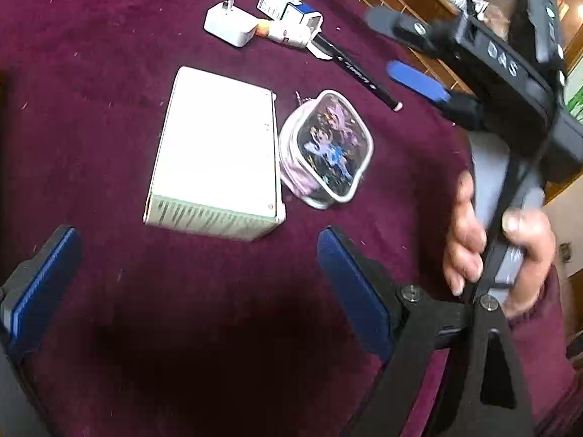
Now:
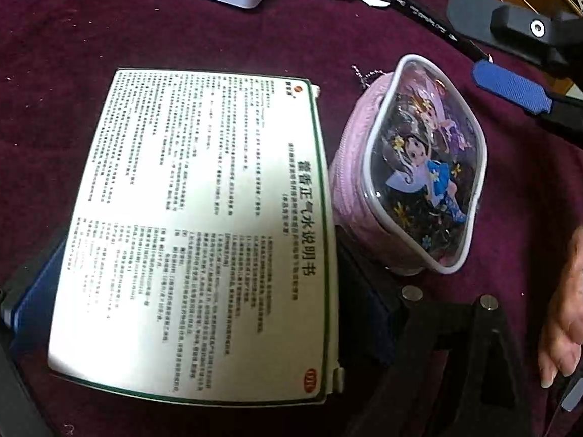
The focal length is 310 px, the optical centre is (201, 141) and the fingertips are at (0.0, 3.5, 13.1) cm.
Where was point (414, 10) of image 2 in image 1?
[348, 65]
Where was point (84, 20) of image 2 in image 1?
[130, 28]
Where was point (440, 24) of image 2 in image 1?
[366, 77]
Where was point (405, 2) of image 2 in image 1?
[342, 59]
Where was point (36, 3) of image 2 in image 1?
[89, 3]
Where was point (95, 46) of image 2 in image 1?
[140, 48]
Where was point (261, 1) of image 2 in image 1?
[246, 43]
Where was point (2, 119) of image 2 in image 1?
[74, 79]
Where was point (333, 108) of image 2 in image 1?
[281, 110]
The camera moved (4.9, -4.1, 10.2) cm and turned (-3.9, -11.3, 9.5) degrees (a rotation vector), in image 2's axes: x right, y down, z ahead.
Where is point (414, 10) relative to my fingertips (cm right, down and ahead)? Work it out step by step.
Match in image 1: (348, 65)
Lens distortion: too large to triangulate
Depth by eye: about 19.5 cm
Right of the camera: about 17.8 cm
Down from the camera: about -10.9 cm
Offset = (right, down, depth) - fingertips = (17.8, -10.9, 19.5) - (0.0, 3.5, 13.1) = (17.8, -14.4, 6.4) cm
Would the fingertips close on that exact spot? no
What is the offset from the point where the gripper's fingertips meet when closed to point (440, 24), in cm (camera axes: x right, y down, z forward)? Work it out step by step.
Match in image 1: (366, 77)
Lens distortion: too large to triangulate
Depth by eye: about 18.6 cm
Right of the camera: about 19.9 cm
Down from the camera: about -9.7 cm
Offset = (right, down, depth) - fingertips = (19.9, -9.7, 18.6) - (0.0, 3.5, 13.1) = (19.9, -13.2, 5.5) cm
Would the fingertips close on that exact spot? no
